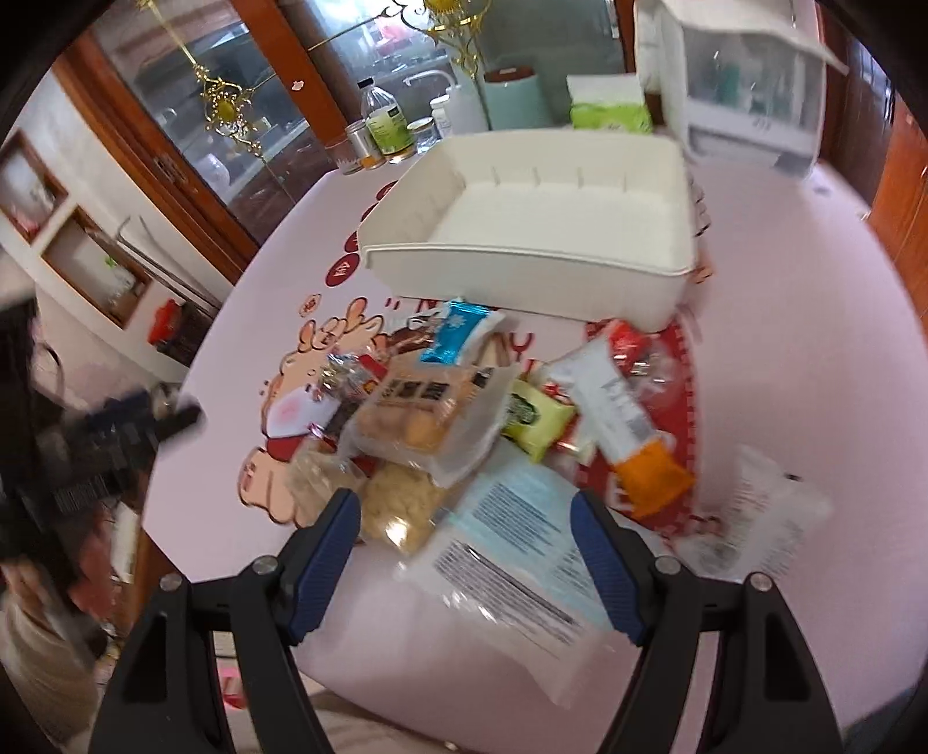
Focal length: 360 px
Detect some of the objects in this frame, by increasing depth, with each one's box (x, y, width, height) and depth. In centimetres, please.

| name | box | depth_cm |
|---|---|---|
| white plastic wrapper | [398, 440, 213, 266] | 20.3 |
| clear snack package | [339, 361, 180, 127] | 21.5 |
| clear snack package | [553, 415, 44, 51] | 23.9 |
| green snack packet | [502, 380, 74, 82] | 24.0 |
| clear snack package | [626, 338, 58, 73] | 24.0 |
| clear snack package | [361, 463, 93, 92] | 24.4 |
| clear snack package | [285, 436, 83, 89] | 26.8 |
| blue white plastic package | [420, 300, 85, 65] | 28.4 |
| clear snack package | [318, 350, 69, 52] | 30.6 |
| white plastic storage box | [358, 129, 337, 203] | 35.2 |
| green snack packet | [570, 103, 83, 31] | 36.9 |
| green label bottle | [358, 78, 56, 79] | 49.6 |

